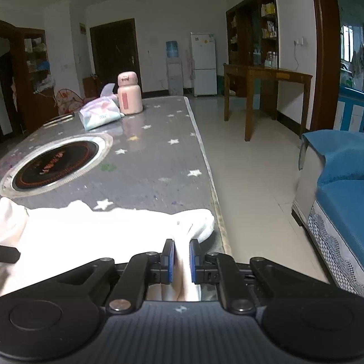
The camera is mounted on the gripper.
The blue sofa at (354, 196) or the point at (60, 73): which one is farther away from the camera?
Answer: The point at (60, 73)
How far is the point at (87, 100) from where the picture was taken? Round it.
Answer: About 329 centimetres
At what distance from the camera does the point at (154, 25) appear? Round it.
Answer: About 356 centimetres
Which is further off, the point at (189, 52) or the point at (238, 218)?
Answer: The point at (189, 52)
how far is it the point at (238, 218) to the blue sofa at (354, 196)
Round it.
Answer: About 67 centimetres
Say which is nearer to the lens: the point at (111, 304) or the point at (102, 112).
Answer: The point at (111, 304)
Report the point-to-point distance between the point at (189, 52) and the point at (87, 100). Round it.
Answer: About 238 centimetres
